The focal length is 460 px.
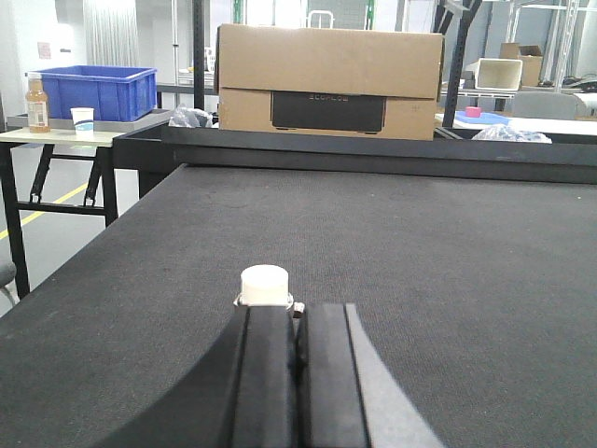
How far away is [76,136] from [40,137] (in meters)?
0.089

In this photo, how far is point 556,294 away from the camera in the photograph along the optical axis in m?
0.486

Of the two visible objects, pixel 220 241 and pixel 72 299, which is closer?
pixel 72 299

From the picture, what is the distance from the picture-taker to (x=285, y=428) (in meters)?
0.070

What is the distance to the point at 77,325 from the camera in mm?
400

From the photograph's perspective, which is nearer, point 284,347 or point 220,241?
point 284,347

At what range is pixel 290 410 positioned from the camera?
7.4 cm

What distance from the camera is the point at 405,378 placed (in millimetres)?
348

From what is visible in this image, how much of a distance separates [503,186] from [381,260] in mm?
463

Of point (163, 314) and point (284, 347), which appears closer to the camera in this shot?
point (284, 347)

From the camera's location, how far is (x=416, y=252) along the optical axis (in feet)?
1.894

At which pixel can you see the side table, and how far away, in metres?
(57, 135), 1.309 metres

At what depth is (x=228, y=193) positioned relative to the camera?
79.5 centimetres

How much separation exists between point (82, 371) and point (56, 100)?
4.002 ft

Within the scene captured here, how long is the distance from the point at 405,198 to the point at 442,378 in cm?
48.2

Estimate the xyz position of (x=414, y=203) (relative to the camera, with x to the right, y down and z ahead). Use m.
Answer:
(0.213, -0.001, 0.773)

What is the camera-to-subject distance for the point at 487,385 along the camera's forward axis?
34.4 cm

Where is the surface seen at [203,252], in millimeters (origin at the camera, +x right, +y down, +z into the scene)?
(-101, 58, 556)
